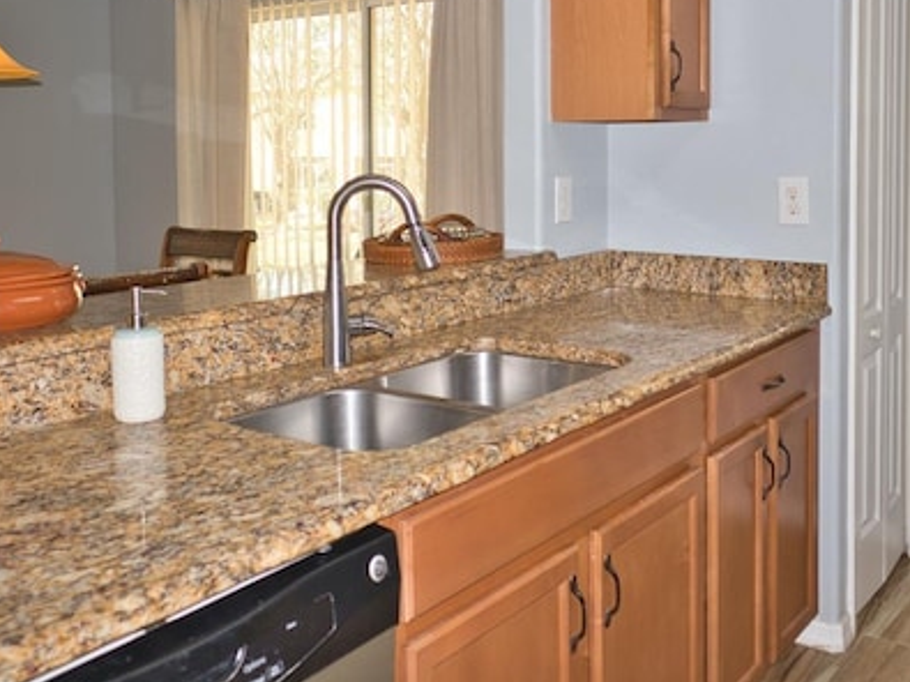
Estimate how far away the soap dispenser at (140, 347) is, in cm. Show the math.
Opposite edges: (136, 286), (139, 424)
Real span ≈ 20.8 cm
Span in the image = √((139 - 136)² + (424 - 286)²) = 138 px
Focal length ≈ 1000 px
Distance from the camera = focal length · real span / span in the image = 1000 · 20.8 / 138 = 150.7 cm
